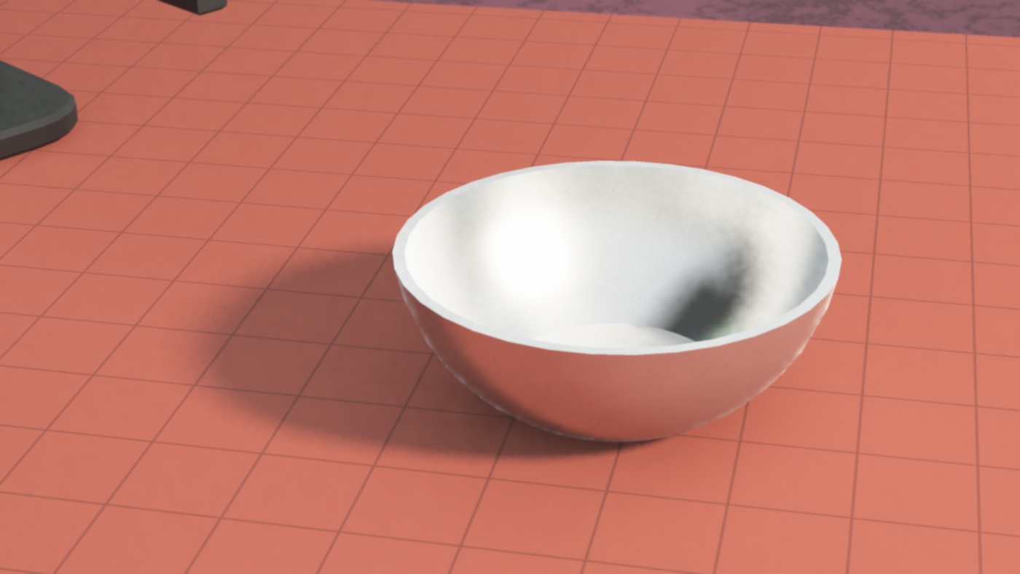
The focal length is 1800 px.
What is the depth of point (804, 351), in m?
0.473
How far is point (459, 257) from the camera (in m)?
0.467
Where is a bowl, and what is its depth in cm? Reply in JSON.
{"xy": [616, 291], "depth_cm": 48.2}
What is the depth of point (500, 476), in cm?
42.0
